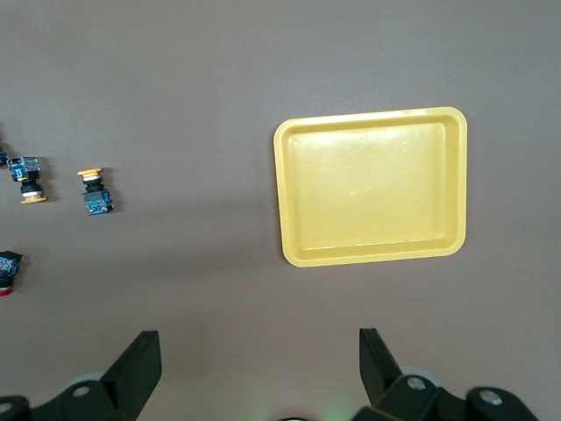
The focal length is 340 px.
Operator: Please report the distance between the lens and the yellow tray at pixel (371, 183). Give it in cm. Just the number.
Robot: 61.6
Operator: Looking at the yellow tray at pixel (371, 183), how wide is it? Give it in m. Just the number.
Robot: 0.332
